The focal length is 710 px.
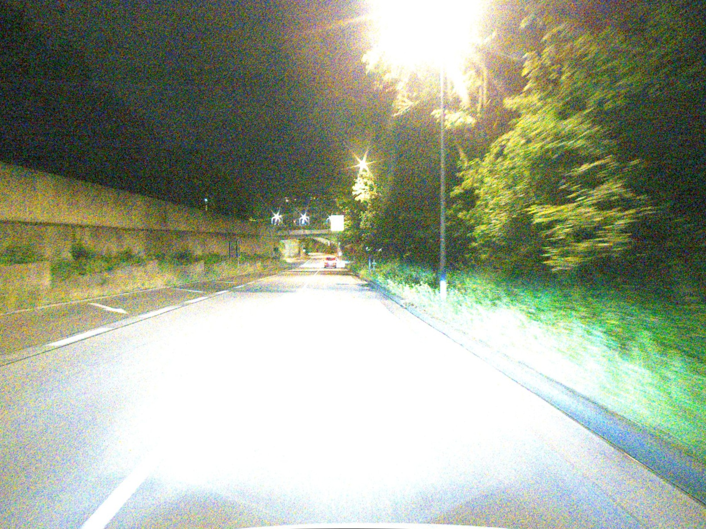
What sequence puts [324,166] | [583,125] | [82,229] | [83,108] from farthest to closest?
[324,166]
[83,108]
[82,229]
[583,125]

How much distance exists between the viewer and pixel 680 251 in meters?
10.9

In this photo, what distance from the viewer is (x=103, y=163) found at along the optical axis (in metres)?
70.2

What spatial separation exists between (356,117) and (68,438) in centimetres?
6047

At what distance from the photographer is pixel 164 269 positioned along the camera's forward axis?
3918 centimetres

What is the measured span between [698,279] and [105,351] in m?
8.87

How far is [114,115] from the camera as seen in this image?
73.7 meters

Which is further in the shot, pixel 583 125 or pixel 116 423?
pixel 583 125

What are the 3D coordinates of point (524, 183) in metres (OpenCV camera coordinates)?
(3.89, -1.76, 16.19)

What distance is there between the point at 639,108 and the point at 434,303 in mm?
8289

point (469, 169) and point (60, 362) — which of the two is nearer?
point (60, 362)

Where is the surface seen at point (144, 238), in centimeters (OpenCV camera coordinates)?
(-1287, -152, 4376)

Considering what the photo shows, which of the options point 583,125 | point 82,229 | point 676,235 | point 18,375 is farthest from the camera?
point 82,229

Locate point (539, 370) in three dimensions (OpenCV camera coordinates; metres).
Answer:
(2.34, 1.26, 8.95)

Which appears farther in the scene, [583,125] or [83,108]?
[83,108]

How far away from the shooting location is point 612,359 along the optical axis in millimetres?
8027

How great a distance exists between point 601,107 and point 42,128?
4395 cm

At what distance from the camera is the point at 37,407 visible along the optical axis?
286 inches

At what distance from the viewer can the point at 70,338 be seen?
524 inches

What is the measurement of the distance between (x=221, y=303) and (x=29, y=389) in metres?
16.0

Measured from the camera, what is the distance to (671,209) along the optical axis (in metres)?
10.7

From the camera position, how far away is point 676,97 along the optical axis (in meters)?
10.8

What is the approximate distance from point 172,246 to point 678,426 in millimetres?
49292
